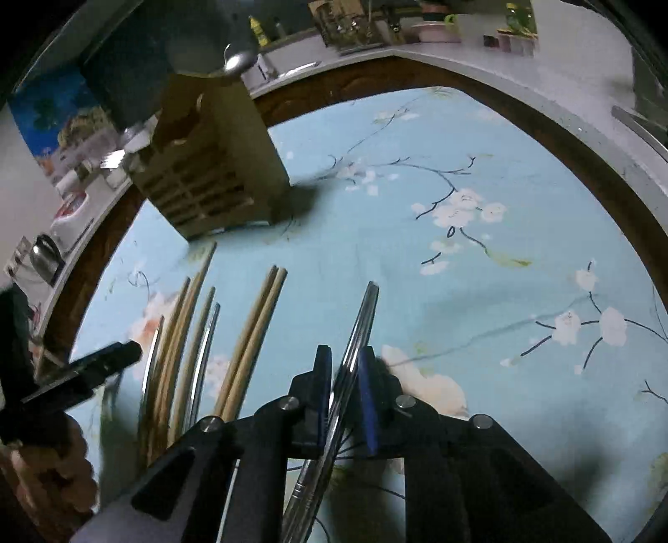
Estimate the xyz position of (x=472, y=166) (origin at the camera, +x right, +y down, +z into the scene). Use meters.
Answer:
(0.123, -0.110, 0.194)

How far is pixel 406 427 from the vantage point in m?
0.069

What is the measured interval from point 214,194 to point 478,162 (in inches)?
9.84

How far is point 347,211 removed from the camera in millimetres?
206

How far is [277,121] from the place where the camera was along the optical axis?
3.347 feet

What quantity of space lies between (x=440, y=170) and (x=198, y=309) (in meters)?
0.248

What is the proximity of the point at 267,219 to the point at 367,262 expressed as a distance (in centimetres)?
11.7

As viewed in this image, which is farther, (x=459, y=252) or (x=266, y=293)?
(x=266, y=293)

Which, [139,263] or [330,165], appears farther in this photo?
[139,263]

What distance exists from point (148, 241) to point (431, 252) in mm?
432

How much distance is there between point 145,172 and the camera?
0.187 meters

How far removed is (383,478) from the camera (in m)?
0.094

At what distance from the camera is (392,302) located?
146 millimetres

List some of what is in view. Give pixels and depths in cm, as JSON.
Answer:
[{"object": "holder", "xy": [208, 167], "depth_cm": 18.4}, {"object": "metal chopstick", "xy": [358, 330], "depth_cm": 14.3}]

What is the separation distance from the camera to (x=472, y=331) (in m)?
0.121

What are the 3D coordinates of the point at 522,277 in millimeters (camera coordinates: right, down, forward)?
(109, -5, 125)

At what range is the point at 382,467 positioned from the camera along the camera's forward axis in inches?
3.84
